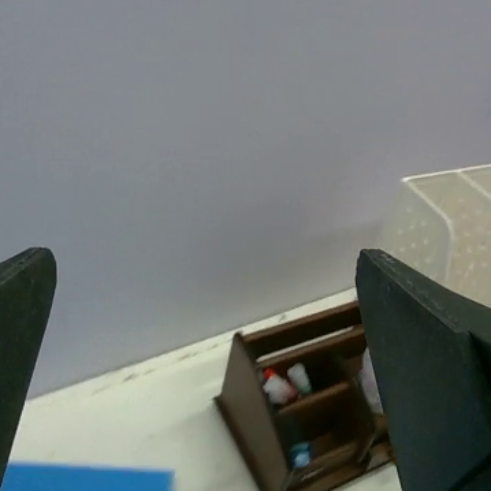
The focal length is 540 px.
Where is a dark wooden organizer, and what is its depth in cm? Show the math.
Pixel: (348, 438)
Endpoints: (230, 431), (362, 396)
Span in pixels = √((362 − 230)² + (431 − 396)²) = 137 px
Actual span ≈ 15.2 cm
Distance from the camera = focal length × actual span ÷ span in pixels = 540 × 15.2 ÷ 137 = 59.9 cm
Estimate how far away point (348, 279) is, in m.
0.807
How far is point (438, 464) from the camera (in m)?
0.094
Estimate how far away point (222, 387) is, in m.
0.607
